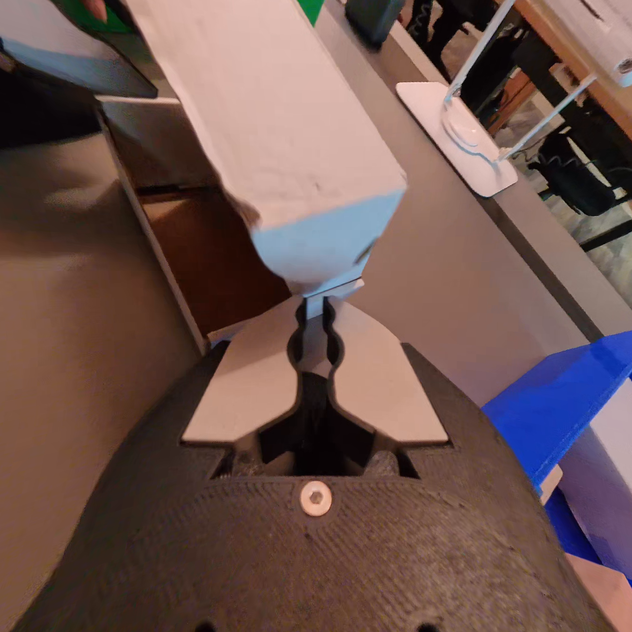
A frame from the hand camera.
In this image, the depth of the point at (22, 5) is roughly 108 millimeters.
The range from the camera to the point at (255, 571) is 41 millimeters.
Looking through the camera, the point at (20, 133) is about 169 millimeters away.
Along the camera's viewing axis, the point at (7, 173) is 166 millimeters out.
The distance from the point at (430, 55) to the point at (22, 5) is 2756 millimeters.
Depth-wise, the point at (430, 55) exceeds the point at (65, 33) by 1843 millimeters.
